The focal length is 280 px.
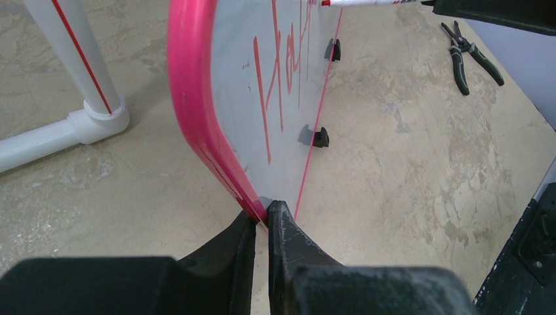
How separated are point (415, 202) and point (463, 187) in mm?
107

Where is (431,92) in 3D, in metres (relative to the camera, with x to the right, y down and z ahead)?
(0.263, -0.119, 0.493)

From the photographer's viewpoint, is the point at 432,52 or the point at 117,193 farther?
the point at 432,52

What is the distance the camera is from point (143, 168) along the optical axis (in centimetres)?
29.7

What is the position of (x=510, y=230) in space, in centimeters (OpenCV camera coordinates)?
(37.3, 11.5, 45.5)

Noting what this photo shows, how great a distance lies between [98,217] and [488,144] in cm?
60.2

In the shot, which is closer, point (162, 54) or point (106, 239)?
point (106, 239)

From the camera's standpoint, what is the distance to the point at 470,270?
0.40 metres

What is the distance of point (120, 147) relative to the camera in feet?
0.97

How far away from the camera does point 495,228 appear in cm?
44.5

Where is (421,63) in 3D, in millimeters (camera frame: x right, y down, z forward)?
(254, -176, 508)

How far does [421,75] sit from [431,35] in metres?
0.12

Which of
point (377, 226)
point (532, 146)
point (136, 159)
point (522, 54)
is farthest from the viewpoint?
point (522, 54)

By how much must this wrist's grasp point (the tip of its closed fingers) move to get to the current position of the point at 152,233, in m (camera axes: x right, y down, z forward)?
(-0.123, 0.049, 0.133)

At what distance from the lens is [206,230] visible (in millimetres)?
299

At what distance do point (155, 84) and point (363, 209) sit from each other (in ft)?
0.99

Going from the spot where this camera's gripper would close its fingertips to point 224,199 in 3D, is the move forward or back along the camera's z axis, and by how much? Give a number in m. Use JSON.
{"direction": "forward", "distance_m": 0.167}

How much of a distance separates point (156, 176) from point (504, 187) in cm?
55.1

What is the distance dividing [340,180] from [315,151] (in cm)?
5.2

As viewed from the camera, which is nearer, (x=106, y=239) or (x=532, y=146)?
(x=106, y=239)

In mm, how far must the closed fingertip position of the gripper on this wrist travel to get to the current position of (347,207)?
241

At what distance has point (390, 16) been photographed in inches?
20.46

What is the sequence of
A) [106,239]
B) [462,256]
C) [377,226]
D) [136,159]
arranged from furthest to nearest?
[462,256] > [377,226] > [136,159] > [106,239]

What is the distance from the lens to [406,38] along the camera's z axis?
51.5cm

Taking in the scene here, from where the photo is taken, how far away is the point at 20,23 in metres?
0.30

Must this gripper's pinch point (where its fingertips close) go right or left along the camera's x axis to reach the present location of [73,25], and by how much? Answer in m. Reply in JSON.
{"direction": "left", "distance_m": 0.116}

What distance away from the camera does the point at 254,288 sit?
0.301 ft
